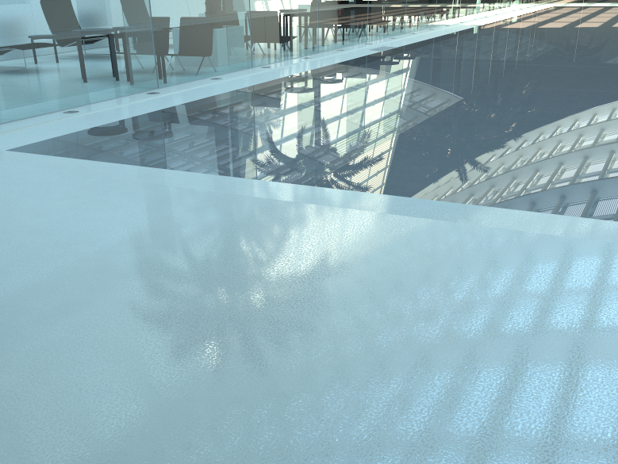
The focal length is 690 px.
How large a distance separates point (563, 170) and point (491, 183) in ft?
2.59

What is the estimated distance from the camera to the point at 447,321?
3258 millimetres

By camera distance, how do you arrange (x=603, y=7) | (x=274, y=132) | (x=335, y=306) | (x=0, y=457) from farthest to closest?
1. (x=603, y=7)
2. (x=274, y=132)
3. (x=335, y=306)
4. (x=0, y=457)

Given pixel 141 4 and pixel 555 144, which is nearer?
pixel 555 144

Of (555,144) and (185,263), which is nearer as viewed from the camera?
(185,263)

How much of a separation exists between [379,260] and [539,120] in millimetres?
4966

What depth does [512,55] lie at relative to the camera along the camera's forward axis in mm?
15114

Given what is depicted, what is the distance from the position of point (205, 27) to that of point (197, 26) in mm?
226

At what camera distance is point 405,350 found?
2.99 metres

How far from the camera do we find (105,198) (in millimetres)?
5297

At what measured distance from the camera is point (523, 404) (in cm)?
258

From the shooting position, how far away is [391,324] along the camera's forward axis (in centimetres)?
324

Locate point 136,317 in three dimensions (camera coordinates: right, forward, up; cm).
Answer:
(-84, 332, -41)

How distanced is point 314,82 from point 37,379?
940 centimetres

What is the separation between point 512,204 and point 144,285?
2.83 m

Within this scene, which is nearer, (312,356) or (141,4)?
(312,356)

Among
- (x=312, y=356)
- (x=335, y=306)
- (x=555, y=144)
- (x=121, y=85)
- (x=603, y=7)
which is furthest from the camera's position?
(x=603, y=7)

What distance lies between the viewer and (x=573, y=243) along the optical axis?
14.0 feet

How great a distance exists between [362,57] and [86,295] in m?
12.5

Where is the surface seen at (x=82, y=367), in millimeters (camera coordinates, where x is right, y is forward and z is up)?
(-964, 2862, -571)

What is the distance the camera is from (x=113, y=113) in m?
9.10

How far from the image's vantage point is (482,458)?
227 centimetres

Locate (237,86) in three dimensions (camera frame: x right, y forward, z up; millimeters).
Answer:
(-1129, 11348, 2255)
